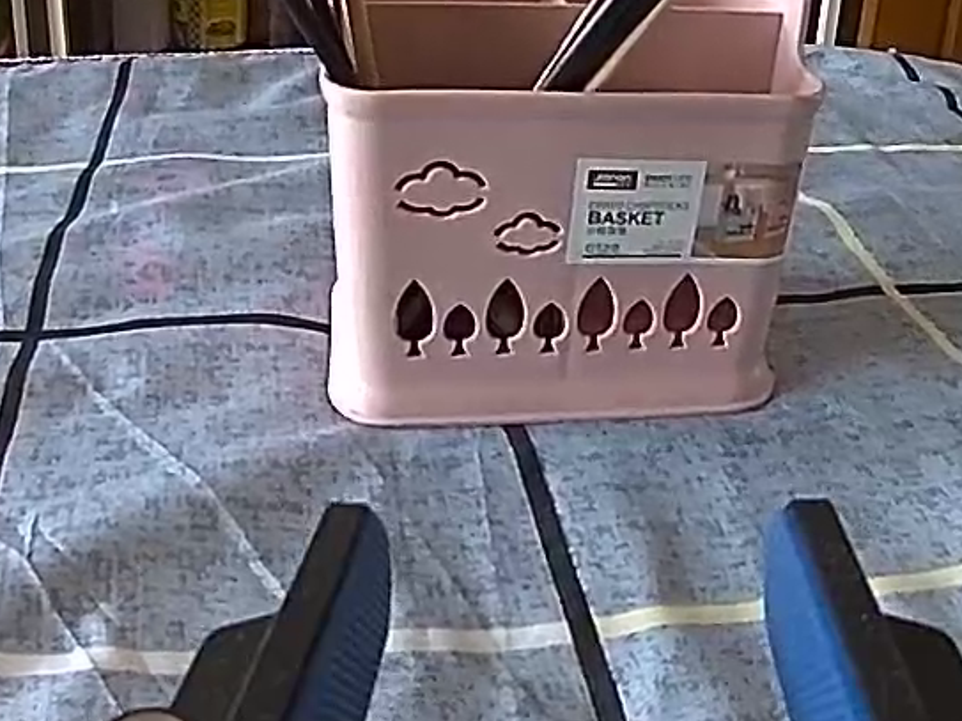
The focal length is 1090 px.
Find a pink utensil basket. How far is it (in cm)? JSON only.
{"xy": [543, 257], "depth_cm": 32.4}
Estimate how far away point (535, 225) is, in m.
0.318
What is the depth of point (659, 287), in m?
0.337
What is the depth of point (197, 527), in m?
0.278
